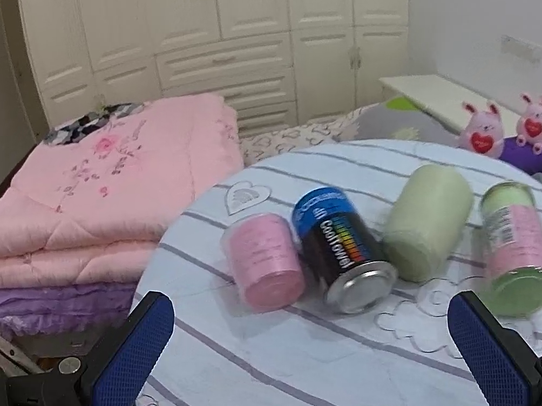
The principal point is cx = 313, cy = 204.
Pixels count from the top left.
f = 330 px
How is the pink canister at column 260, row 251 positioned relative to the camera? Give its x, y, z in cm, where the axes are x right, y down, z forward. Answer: (-4.0, 4.5, 27.9)
